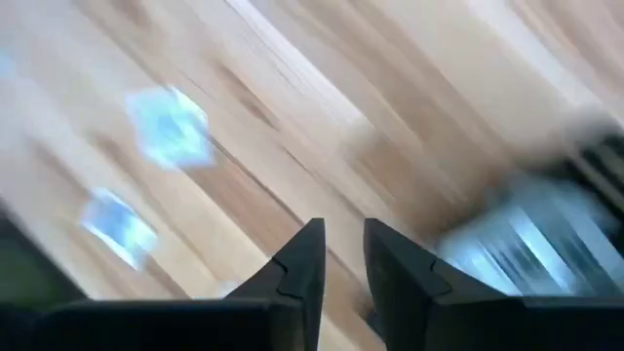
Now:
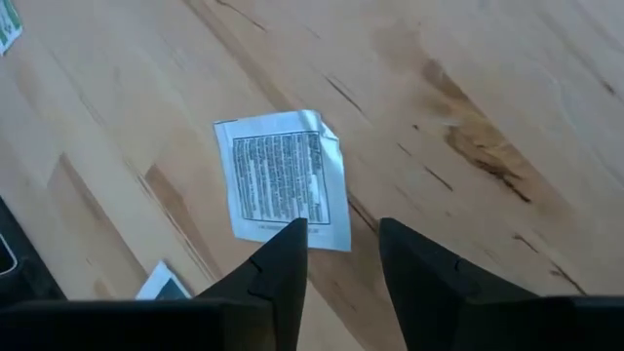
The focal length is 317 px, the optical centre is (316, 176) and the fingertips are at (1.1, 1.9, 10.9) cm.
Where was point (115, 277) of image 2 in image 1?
[64, 205]
